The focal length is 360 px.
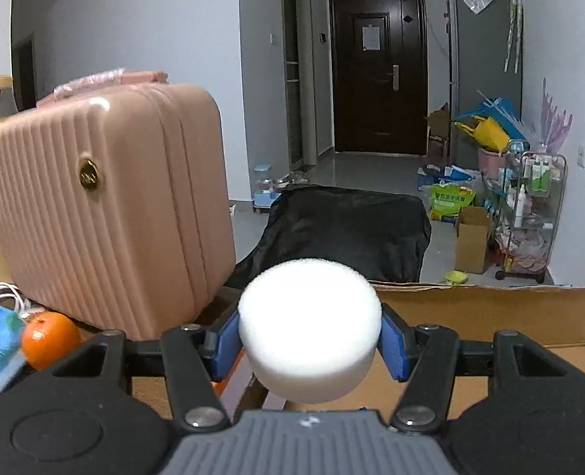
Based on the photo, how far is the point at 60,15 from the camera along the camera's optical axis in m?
2.677

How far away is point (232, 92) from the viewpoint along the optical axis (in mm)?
2441

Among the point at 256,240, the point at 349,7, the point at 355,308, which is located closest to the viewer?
the point at 355,308

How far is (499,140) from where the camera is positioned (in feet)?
6.335

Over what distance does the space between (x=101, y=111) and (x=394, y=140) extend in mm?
4514

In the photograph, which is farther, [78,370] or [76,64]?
[76,64]

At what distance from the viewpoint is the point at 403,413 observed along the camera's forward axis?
0.062 metres

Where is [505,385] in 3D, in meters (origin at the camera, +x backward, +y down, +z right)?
(-0.066, 0.034, 0.047)

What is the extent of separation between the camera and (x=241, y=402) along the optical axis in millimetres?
212

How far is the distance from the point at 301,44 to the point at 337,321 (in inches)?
155.89

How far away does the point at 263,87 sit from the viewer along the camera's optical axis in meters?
2.718

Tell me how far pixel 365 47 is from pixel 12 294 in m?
4.476

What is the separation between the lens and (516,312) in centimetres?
26.8

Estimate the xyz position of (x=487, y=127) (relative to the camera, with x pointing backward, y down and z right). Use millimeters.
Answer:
(-1994, -693, 1236)

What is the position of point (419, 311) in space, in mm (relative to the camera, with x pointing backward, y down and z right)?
(-293, 64, 108)

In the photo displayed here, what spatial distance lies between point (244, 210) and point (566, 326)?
8.684ft

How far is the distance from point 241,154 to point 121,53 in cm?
149.1

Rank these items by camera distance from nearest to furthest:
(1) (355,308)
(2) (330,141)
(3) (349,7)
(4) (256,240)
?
(1) (355,308) < (4) (256,240) < (3) (349,7) < (2) (330,141)

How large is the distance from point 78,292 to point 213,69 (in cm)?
247.8

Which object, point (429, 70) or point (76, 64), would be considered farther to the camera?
point (429, 70)

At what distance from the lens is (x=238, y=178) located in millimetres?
2735

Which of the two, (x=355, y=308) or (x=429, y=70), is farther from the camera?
(x=429, y=70)

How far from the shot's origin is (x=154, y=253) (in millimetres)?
275
